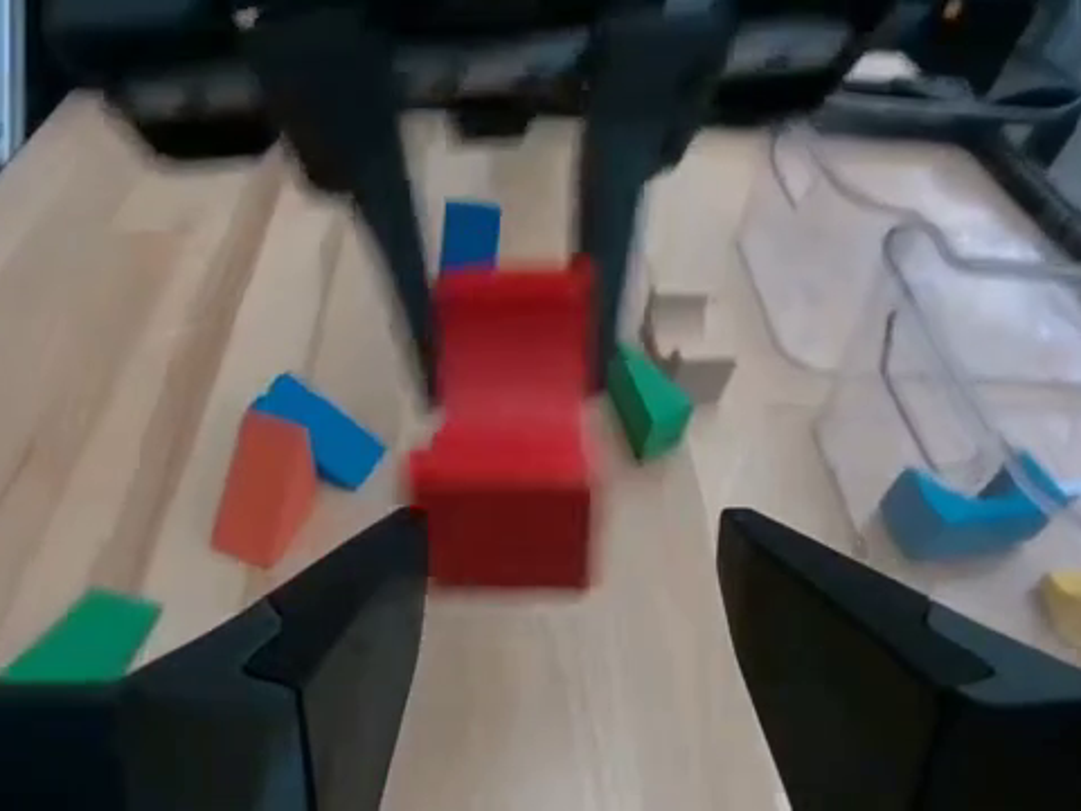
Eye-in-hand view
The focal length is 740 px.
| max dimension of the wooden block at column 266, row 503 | 2.3 inches |
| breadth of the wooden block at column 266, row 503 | 1.3 inches |
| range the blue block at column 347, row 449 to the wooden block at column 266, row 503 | 1.9 inches |
